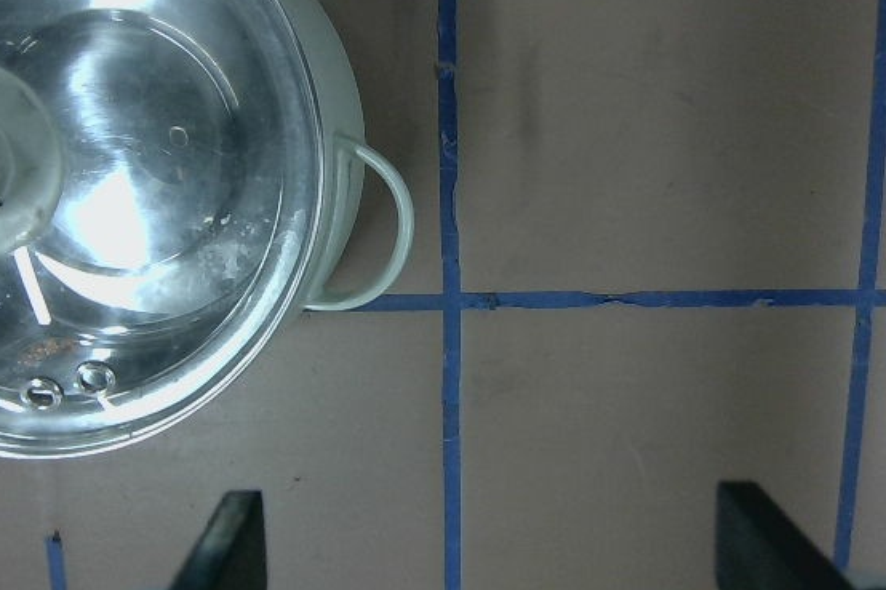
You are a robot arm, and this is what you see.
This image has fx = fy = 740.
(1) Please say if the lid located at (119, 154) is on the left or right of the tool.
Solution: Left
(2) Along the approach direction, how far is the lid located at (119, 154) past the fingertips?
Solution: Approximately 19.6 cm
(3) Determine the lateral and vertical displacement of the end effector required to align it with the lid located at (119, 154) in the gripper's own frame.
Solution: Left 16.0 cm; up 7.6 cm
